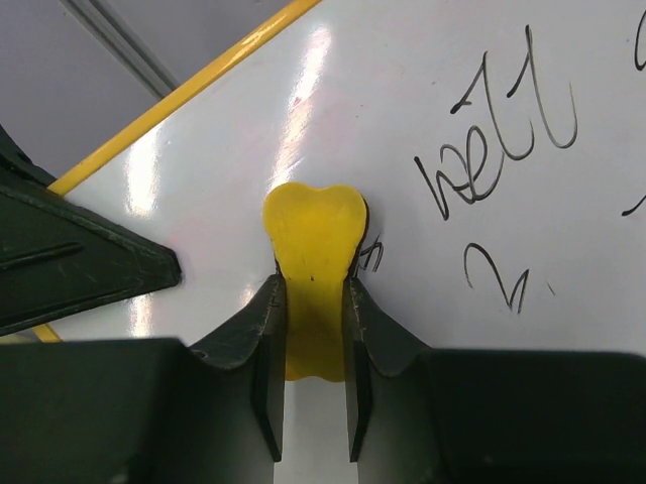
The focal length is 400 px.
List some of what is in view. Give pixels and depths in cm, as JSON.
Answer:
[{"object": "whiteboard", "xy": [313, 62], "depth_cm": 14.6}]

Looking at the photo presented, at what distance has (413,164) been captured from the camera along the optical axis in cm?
15.0

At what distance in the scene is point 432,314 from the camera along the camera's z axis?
158 millimetres

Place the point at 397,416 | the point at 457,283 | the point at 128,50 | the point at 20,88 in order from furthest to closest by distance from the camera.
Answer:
the point at 128,50
the point at 20,88
the point at 457,283
the point at 397,416

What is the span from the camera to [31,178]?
0.446 feet

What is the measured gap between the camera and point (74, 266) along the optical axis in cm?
13.9

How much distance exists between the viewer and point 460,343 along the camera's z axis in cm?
16.1

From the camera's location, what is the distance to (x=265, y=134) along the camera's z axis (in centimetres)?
14.8

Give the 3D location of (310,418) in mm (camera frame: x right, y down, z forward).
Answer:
(-6, 73, 162)

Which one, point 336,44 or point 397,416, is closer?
point 397,416

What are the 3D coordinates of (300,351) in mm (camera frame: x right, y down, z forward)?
(-8, 38, 137)

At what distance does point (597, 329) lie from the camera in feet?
0.545

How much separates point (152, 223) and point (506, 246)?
0.453ft

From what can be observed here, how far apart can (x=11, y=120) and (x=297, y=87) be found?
40.6 centimetres

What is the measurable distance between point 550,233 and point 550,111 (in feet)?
0.157

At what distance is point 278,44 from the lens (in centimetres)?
14.5

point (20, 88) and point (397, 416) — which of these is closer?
point (397, 416)

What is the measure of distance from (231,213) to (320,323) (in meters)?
0.053
